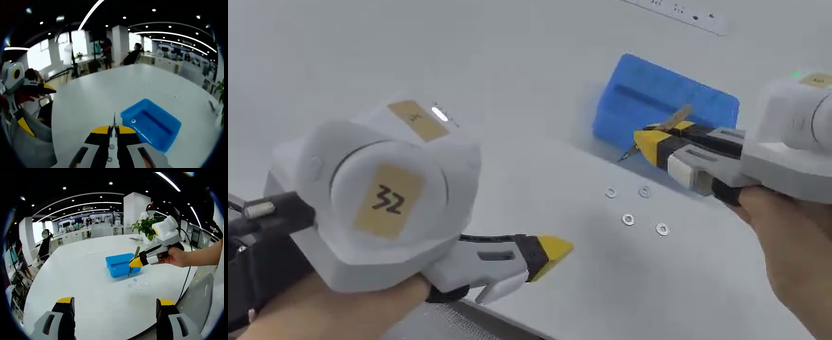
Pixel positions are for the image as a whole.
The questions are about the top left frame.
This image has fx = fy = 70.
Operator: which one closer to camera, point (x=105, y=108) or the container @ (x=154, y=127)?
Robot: The container @ (x=154, y=127), by the look of it.
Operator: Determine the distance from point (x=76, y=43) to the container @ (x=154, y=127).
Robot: Looks like 415 centimeters.
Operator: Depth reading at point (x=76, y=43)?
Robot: Point (x=76, y=43) sits about 291 centimeters away.
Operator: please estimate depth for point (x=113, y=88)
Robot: Somewhere near 45 centimeters.
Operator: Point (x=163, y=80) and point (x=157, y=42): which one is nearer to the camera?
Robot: Point (x=163, y=80), by the look of it.
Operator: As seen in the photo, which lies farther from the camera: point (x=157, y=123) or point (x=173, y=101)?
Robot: Point (x=173, y=101) is further.
